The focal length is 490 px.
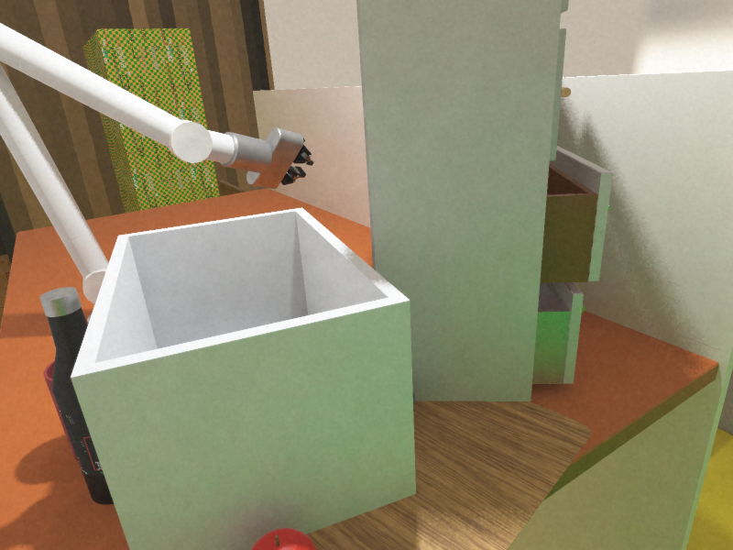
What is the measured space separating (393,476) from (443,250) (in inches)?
9.76

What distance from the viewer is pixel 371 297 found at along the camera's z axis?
47.0cm

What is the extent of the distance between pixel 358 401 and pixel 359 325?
7.5cm

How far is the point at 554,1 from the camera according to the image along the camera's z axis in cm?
45.7

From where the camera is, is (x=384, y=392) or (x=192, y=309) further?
(x=192, y=309)

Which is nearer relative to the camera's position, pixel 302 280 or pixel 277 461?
pixel 277 461

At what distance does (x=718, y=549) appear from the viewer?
1.423m

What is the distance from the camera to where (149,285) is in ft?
2.270

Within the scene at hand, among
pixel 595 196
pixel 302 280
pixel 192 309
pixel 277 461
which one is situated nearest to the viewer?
pixel 277 461

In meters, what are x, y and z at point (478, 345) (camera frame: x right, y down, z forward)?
(0.139, 0.087, 0.602)

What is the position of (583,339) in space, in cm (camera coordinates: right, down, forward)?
(33.9, 10.1, 75.9)

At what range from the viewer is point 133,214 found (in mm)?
1732

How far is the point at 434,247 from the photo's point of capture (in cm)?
55.9

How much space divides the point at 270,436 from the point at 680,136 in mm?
641

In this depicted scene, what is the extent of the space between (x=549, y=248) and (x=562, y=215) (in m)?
0.041

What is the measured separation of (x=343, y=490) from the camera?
462 mm

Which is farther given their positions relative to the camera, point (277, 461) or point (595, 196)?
point (595, 196)

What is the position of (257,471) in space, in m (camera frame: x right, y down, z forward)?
(-0.094, 0.170, 0.419)

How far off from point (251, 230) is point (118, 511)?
42.0 centimetres

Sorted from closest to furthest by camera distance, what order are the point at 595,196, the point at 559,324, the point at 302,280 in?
the point at 595,196, the point at 559,324, the point at 302,280

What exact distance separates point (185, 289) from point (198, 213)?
106.1 centimetres

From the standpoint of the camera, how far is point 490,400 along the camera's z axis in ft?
2.070

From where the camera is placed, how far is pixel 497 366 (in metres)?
0.611
